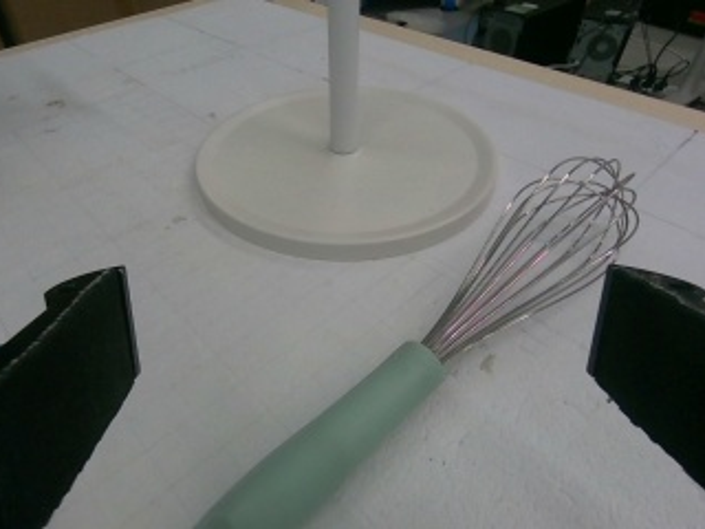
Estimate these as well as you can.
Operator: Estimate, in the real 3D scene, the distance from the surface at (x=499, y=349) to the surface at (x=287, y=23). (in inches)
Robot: 20.0
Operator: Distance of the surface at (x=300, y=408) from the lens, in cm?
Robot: 20.1
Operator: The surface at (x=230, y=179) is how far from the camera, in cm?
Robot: 30.8
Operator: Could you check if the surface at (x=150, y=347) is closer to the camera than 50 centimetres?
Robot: yes
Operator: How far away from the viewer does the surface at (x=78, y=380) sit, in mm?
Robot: 67
